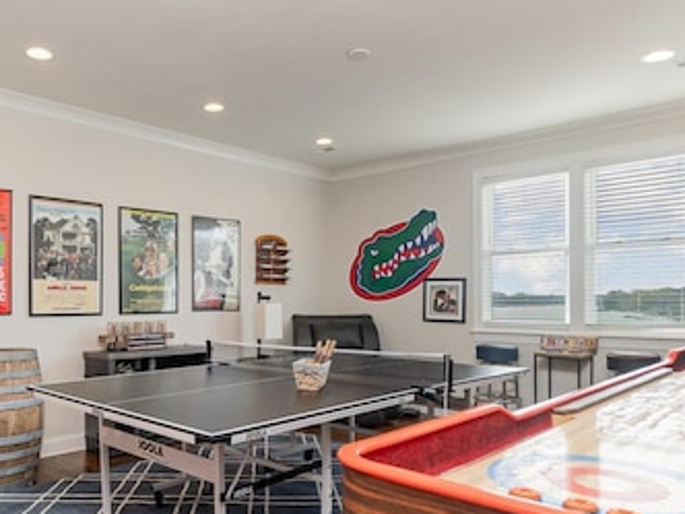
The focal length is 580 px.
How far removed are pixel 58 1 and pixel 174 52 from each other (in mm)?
784

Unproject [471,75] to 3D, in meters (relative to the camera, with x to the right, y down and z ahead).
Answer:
(0.81, -1.20, 4.18)

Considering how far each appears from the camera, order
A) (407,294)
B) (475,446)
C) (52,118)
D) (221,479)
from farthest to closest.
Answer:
(407,294)
(52,118)
(221,479)
(475,446)

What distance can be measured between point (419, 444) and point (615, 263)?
474cm

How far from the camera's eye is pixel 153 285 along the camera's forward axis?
192 inches

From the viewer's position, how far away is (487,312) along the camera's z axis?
5.95 metres

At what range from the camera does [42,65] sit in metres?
3.53

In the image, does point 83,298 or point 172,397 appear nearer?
point 172,397

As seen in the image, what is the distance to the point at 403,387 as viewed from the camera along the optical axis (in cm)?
292

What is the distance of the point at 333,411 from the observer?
7.82ft

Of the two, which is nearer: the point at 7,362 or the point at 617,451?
the point at 617,451

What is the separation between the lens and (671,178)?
5.24 meters

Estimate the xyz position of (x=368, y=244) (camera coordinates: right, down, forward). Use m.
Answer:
(0.24, -0.12, 6.70)

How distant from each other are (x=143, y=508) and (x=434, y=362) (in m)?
2.21

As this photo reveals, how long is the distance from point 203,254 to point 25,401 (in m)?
2.45

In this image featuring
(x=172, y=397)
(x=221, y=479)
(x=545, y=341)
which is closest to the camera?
(x=221, y=479)

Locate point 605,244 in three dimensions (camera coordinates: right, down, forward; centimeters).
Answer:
(219, -8, 547)

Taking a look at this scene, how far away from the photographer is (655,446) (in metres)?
1.47

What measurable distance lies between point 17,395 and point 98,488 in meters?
0.77

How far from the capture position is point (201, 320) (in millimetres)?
5342

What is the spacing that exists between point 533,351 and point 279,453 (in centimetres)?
265

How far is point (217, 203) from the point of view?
18.4 feet

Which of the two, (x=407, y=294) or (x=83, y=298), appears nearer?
(x=83, y=298)
